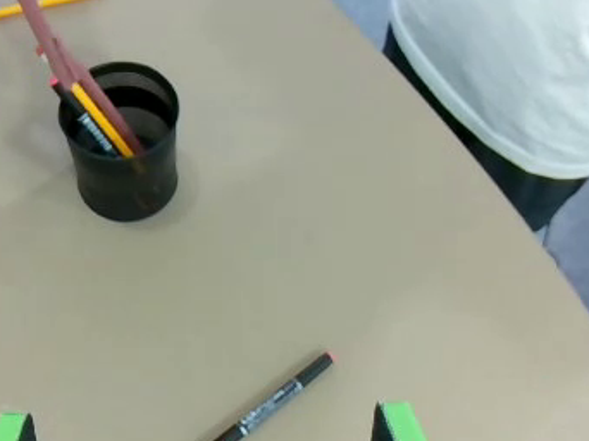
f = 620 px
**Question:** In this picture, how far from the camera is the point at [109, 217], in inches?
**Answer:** 18.7 inches

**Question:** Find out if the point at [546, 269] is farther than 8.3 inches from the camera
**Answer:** yes

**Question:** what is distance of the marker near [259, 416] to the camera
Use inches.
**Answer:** 16.7 inches

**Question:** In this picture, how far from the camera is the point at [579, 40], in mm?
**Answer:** 562 millimeters

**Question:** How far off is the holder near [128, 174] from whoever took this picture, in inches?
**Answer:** 16.6 inches

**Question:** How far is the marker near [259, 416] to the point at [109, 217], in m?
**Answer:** 0.193 meters

